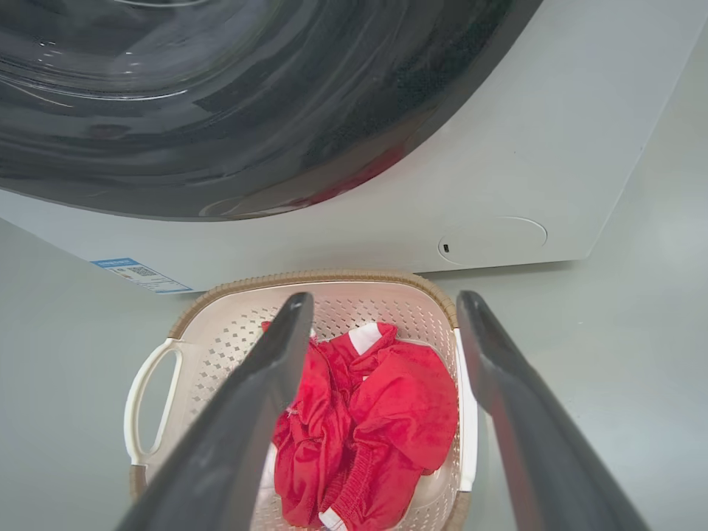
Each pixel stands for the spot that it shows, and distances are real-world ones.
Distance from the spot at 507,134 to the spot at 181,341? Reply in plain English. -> Going straight from the spot at 181,341 to the spot at 507,134 covers 35.2 cm.
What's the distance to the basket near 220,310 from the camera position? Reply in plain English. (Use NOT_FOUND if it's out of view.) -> From the lens, the basket near 220,310 is about 40.1 cm away.
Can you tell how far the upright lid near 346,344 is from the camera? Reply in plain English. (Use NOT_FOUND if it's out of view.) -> NOT_FOUND
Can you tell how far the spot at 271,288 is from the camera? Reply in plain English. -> The spot at 271,288 is at a depth of 38.6 cm.
